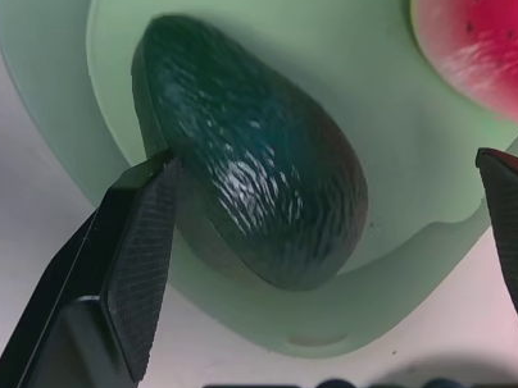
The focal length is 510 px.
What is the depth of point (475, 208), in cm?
22.0
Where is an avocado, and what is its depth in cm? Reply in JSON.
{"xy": [258, 168], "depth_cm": 12.9}
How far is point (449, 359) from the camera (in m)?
0.213
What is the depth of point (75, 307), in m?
0.075
